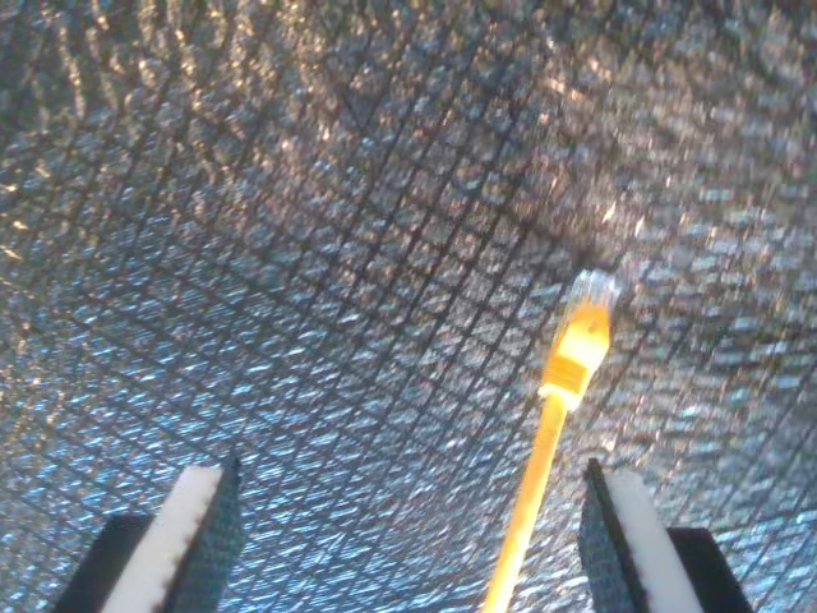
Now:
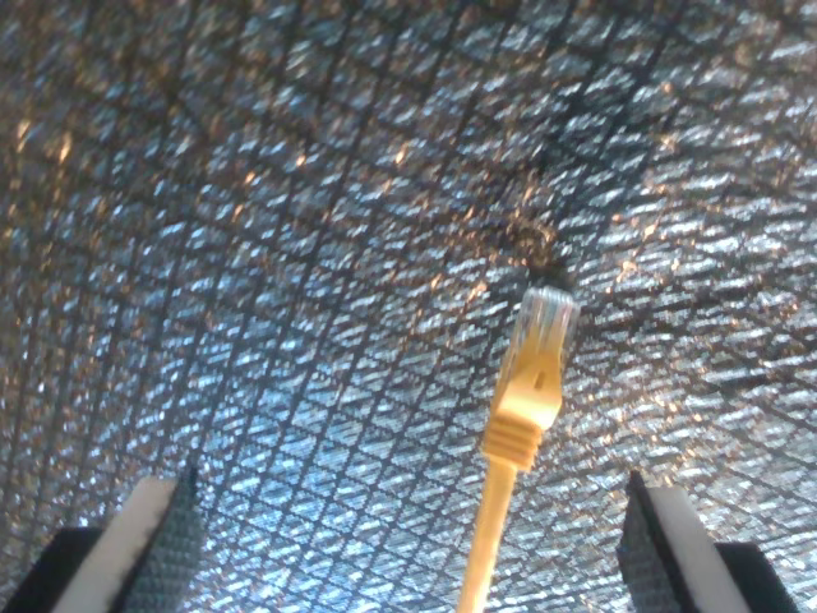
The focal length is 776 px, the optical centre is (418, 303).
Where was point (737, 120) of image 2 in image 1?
[735, 151]
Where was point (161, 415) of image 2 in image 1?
[265, 365]
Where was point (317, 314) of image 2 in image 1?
[412, 281]
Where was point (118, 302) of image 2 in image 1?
[258, 257]
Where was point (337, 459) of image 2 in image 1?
[405, 418]
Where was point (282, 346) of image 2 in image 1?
[379, 307]
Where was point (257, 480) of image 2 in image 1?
[332, 436]
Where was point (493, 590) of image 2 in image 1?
[524, 567]
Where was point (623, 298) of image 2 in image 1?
[650, 286]
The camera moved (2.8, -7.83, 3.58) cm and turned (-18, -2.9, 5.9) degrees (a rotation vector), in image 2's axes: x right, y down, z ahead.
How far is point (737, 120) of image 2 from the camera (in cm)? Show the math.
Match in image 1: (735, 151)
Lens distortion: small
Without the rotation = (735, 151) rotated by (18, 2.9, -5.9) degrees = (794, -177)
Shift in y = -177 - 120 = -297 px
Pixels from centre = -177 - 303 = -480 px
Depth = (focal length * move down - pixels from centre * move ahead) / shift = (776 * (-7.83) - (-480) * 3.58) / (-297) = (-6076.08 - (-1718.4)) / (-297) = -4357.68 / (-297) = 14.7 cm
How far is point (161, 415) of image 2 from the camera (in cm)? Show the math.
Match in image 1: (265, 365)
Lens distortion: small
Without the rotation = (265, 365) rotated by (18, 2.9, -5.9) degrees = (297, 132)
Shift in y = 132 - 415 = -283 px
Pixels from centre = 132 - 303 = -171 px
Depth = (focal length * move down - pixels from centre * move ahead) / shift = (776 * (-7.83) - (-171) * 3.58) / (-283) = (-6076.08 - (-612.18)) / (-283) = -5463.9 / (-283) = 19.3 cm
